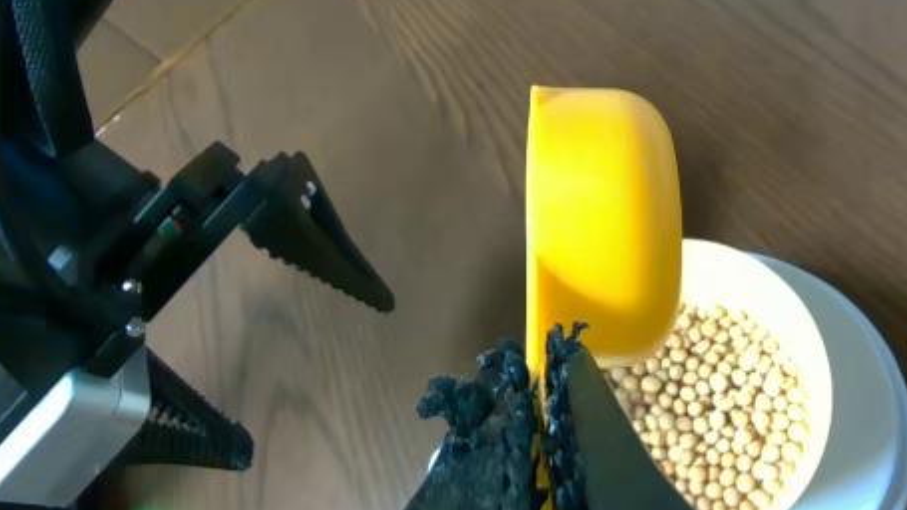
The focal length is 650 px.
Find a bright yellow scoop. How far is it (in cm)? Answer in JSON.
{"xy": [601, 174], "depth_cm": 11.4}
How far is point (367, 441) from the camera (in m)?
0.394
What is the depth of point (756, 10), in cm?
43.2
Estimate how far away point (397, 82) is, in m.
0.583
